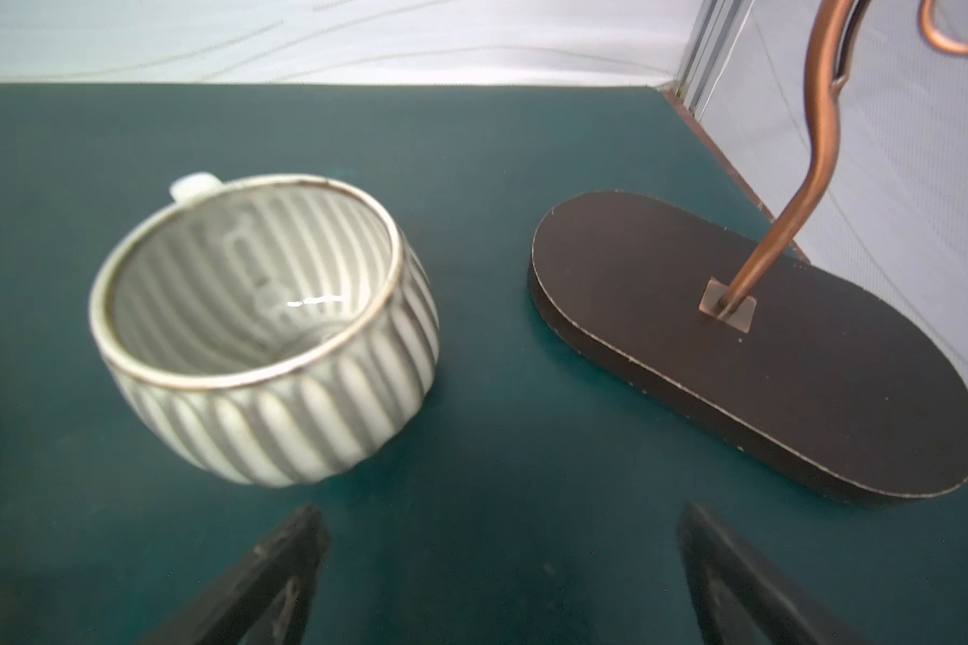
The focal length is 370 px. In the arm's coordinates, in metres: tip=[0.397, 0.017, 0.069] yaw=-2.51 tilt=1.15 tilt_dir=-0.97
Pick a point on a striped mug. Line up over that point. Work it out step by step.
Striped mug: pixel (268, 350)
Where the gripper would land: (478, 566)
Error right in the picture: about -0.098 m
Error up in the picture: about 0.073 m
Picture right, in the arm's axes = (cos(yaw), sin(yaw)) = (cos(-2.51), sin(-2.51)) = (-0.807, -0.590)
Picture up, in the arm's axes = (-sin(yaw), cos(yaw)) = (0.590, -0.807)
Move = error right * picture right + error up * picture up = -0.098 * (-0.807, -0.590) + 0.073 * (0.590, -0.807) = (0.122, -0.001) m
Goal = tip + move = (0.397, 0.017) + (0.122, -0.001) = (0.519, 0.016) m
Length of the move = sqrt(0.122^2 + (-0.001)^2) = 0.122 m
Lined up before moving (within 0.02 m)? 0.122 >= 0.02, so no
